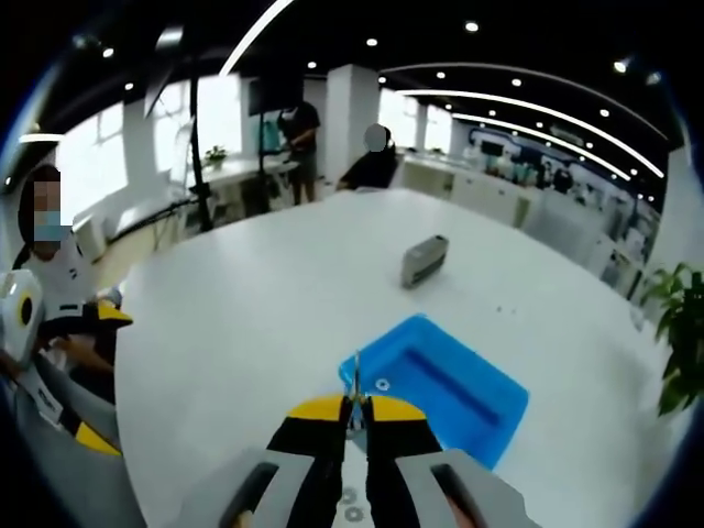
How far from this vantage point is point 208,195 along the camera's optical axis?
2.277 feet

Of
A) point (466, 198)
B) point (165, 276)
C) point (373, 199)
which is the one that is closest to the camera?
point (165, 276)

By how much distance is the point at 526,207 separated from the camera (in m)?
2.082

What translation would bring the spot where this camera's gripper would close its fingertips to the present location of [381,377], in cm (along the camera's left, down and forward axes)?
(-2.6, 5.1, 12.7)

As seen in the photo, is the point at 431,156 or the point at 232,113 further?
the point at 431,156

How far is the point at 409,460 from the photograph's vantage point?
5.0 cm

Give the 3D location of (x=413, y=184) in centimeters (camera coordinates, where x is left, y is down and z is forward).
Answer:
(-79.7, -132.6, 295.8)

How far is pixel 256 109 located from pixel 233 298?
1640 mm

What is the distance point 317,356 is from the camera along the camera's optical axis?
10.92 inches

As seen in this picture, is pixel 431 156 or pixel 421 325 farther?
pixel 431 156

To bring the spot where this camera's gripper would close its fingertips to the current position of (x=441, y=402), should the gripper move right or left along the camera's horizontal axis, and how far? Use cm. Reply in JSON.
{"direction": "right", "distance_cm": 9.3}

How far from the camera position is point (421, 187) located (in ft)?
10.015

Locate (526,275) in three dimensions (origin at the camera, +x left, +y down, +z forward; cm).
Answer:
(-42.5, -1.2, 46.7)

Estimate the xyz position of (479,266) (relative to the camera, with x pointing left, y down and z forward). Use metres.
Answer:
(-0.284, -0.031, 0.483)

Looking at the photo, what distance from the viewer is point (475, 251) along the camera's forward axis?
54.7cm

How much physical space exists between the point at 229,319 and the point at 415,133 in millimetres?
5961

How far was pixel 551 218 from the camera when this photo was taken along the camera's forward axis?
93.4 cm

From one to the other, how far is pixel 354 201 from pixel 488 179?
2.101m

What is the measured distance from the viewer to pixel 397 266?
46.0cm

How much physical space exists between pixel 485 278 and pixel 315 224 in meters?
0.454

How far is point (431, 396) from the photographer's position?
0.759 feet

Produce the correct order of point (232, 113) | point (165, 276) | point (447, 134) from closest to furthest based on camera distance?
point (165, 276) → point (232, 113) → point (447, 134)

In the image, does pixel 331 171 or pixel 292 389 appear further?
pixel 331 171

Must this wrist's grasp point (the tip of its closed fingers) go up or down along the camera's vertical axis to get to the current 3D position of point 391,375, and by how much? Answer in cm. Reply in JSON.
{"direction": "down", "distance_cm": 5.0}

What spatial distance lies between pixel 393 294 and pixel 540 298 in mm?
342

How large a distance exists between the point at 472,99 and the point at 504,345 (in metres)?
5.778

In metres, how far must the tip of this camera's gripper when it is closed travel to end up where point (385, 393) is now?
0.132
